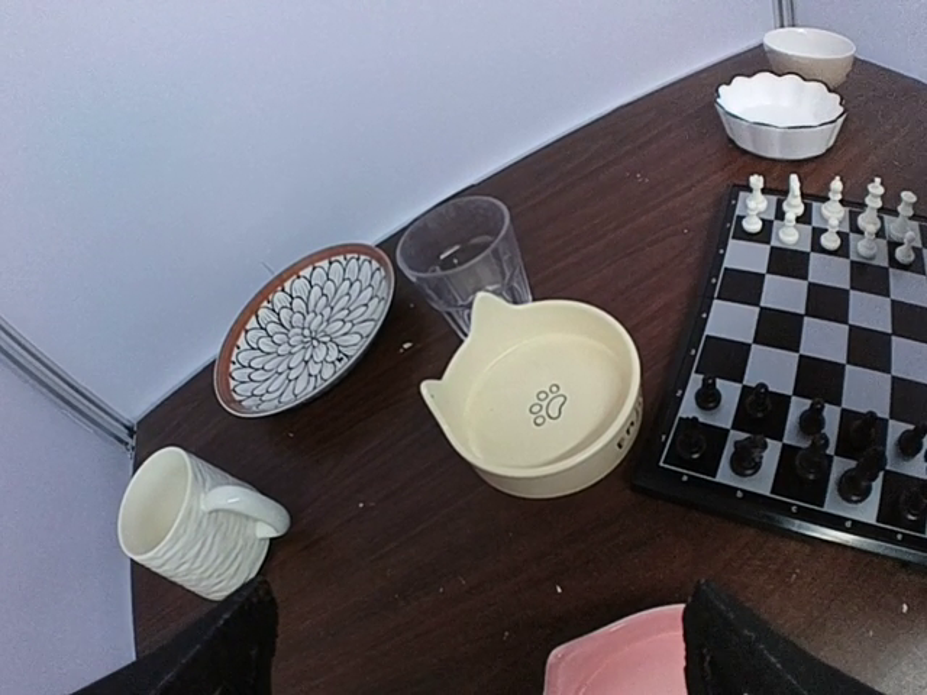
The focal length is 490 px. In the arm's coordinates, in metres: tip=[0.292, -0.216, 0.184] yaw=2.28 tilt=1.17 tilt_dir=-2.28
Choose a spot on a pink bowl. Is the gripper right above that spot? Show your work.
Pink bowl: at (632, 658)
Spot straight below the gripper: (585, 664)
Error right in the image ≈ 0.021 m
Error up in the image ≈ 0.002 m
Image right, in the arm's axes = (cos(yaw), sin(yaw)) = (cos(2.28), sin(2.28)) = (-0.651, 0.759)
Image up, in the arm's axes = (-sin(yaw), cos(yaw)) = (-0.759, -0.651)
Move = error right × image right + error up × image up = 0.021 × (-0.651, 0.759) + 0.002 × (-0.759, -0.651) = (-0.015, 0.015) m
Goal = tip + move = (0.292, -0.216) + (-0.015, 0.015) = (0.277, -0.201) m
Length of the move = √((-0.015)² + 0.015²) = 0.021 m
Lined up (within 0.02 m)? 0.021 ≥ 0.02, so no
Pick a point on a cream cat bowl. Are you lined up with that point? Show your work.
Cream cat bowl: at (536, 398)
Spot straight below the gripper: (585, 664)
Error right in the image ≈ -0.018 m
Error up in the image ≈ 0.170 m
Image right, in the arm's axes = (cos(yaw), sin(yaw)) = (cos(2.28), sin(2.28)) = (-0.651, 0.759)
Image up, in the arm's axes = (-sin(yaw), cos(yaw)) = (-0.759, -0.651)
Move = error right × image right + error up × image up = -0.018 × (-0.651, 0.759) + 0.170 × (-0.759, -0.651) = (-0.117, -0.124) m
Goal = tip + move = (0.292, -0.216) + (-0.117, -0.124) = (0.175, -0.340) m
Length of the move = √((-0.117)² + (-0.124)²) = 0.170 m
Lined up (within 0.02 m)? 0.170 ≥ 0.02, so no
